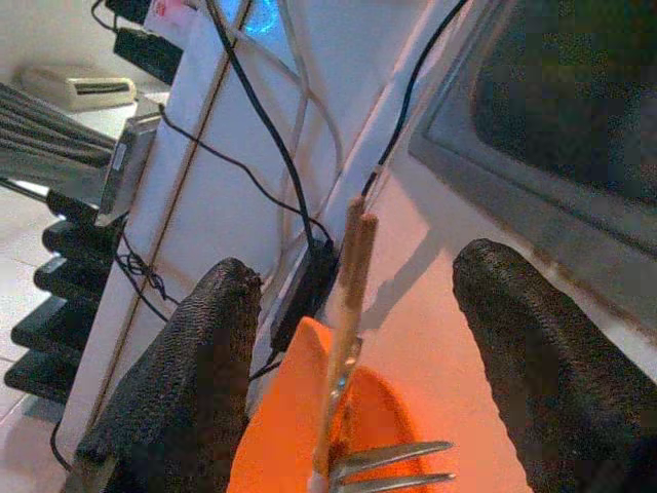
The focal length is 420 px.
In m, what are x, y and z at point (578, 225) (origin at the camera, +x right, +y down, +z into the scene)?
(0.098, -0.010, 0.161)

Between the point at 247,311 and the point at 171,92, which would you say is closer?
the point at 247,311

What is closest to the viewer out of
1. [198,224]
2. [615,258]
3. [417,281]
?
[615,258]

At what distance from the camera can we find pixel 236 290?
0.086m

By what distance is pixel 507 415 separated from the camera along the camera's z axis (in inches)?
3.28

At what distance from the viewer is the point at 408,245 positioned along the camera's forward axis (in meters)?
0.321

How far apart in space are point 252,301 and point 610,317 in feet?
0.376

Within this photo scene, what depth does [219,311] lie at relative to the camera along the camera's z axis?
78 millimetres

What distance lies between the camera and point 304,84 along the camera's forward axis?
1.377 ft

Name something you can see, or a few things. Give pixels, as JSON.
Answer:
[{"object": "fork", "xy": [392, 454]}]

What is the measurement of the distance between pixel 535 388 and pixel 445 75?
1.228 ft

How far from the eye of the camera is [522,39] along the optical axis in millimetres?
341

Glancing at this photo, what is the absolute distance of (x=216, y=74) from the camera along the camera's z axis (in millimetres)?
408

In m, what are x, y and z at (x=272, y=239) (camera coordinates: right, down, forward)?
(-0.070, -0.011, 0.495)

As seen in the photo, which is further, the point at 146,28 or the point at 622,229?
the point at 146,28

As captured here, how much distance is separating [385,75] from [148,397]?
43.6cm

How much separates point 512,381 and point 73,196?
1.856 ft

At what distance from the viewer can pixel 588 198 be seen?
6.79 inches
